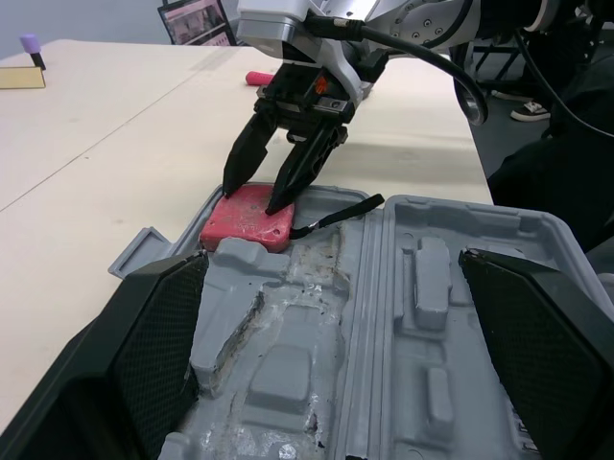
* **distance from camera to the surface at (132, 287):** 7.1cm
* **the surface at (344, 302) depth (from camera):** 21.5cm
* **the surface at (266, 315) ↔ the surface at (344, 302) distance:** 4.5cm
